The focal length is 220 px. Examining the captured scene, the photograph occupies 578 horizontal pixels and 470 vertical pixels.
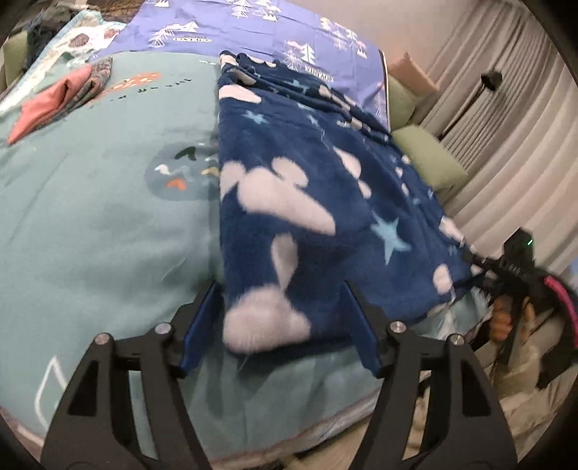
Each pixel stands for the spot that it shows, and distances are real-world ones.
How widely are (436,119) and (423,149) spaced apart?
0.439m

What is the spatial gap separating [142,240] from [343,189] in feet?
0.467

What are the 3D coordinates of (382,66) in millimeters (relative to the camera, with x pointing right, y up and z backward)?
(661, 1053, -1035)

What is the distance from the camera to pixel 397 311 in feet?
0.424

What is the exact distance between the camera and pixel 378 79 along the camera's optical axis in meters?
1.025

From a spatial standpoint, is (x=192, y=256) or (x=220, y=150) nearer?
(x=192, y=256)

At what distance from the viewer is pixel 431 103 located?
3.853ft

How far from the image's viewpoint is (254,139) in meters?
0.154

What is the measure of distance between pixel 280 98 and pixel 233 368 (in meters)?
0.334

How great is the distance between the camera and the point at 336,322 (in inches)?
4.23

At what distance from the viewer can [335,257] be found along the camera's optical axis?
0.125 meters

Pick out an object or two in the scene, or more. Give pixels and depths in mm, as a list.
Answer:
- fleece garment (307, 203): 131 mm
- teal quilt (90, 224): 97 mm
- green cushion (430, 163): 984 mm

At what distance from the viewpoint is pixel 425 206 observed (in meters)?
0.296

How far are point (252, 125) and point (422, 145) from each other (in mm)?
1327

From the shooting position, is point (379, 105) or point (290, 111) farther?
point (379, 105)

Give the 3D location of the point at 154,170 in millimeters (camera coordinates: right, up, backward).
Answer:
(-90, 42, -136)

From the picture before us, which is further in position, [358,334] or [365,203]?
[365,203]

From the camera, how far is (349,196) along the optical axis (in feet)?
0.532
